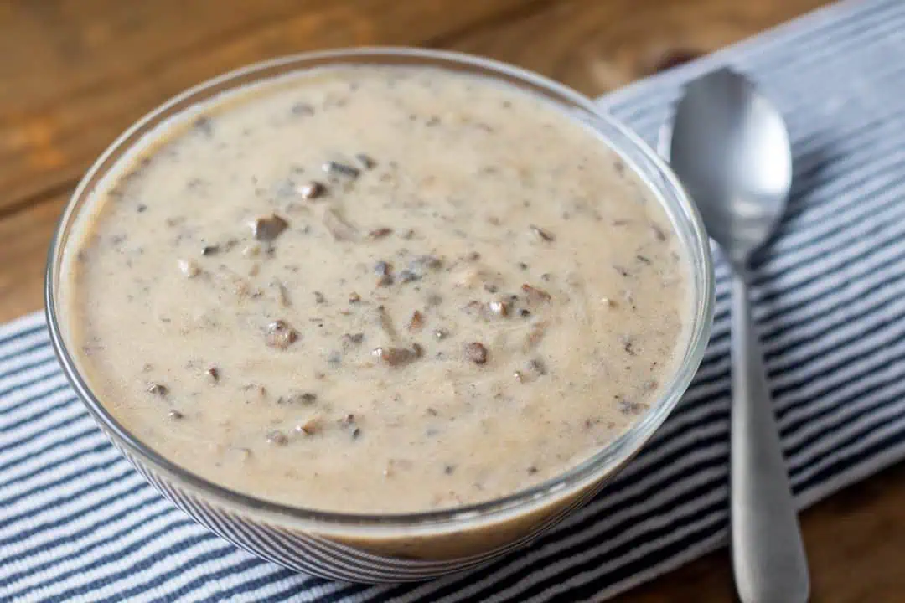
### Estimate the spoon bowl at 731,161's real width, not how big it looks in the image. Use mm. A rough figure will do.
It's about 33 mm across.

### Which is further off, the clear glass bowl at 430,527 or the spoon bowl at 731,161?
The spoon bowl is the farther one.

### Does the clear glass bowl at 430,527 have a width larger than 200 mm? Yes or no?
No.

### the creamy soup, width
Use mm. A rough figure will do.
Maybe 148 mm.

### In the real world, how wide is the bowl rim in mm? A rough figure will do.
Looks like 149 mm.

